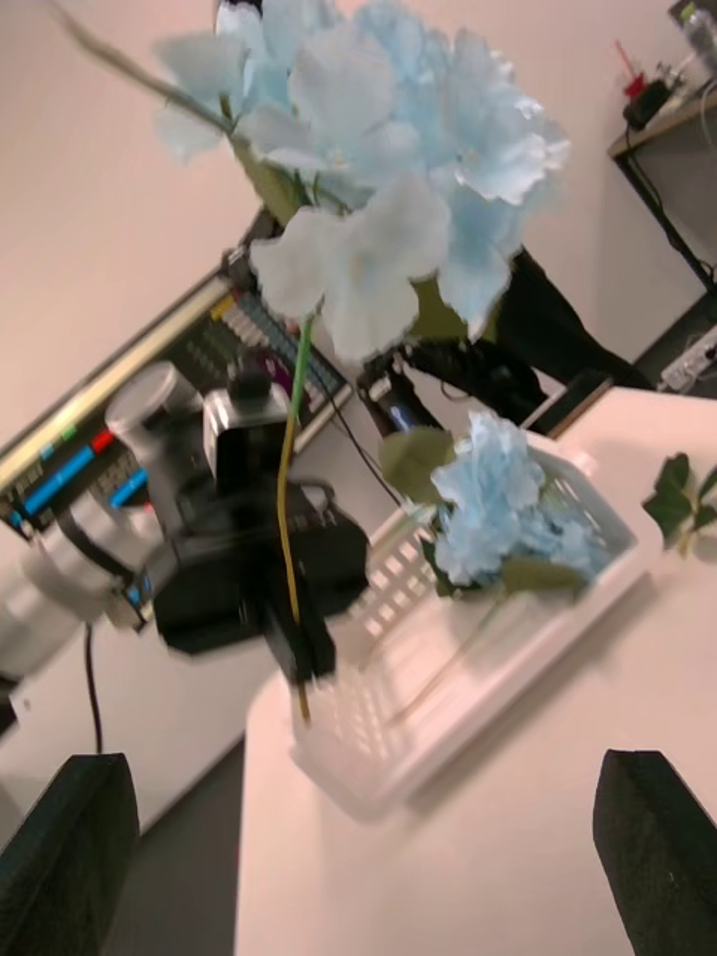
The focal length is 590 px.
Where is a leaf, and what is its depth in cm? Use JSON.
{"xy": [514, 575], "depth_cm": 49.0}
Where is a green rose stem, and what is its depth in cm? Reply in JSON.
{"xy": [463, 649], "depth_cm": 60.9}
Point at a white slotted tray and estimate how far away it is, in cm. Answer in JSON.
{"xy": [354, 741], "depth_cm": 58.4}
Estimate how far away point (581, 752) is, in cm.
43.0
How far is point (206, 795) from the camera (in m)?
2.559
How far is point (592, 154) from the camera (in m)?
2.093
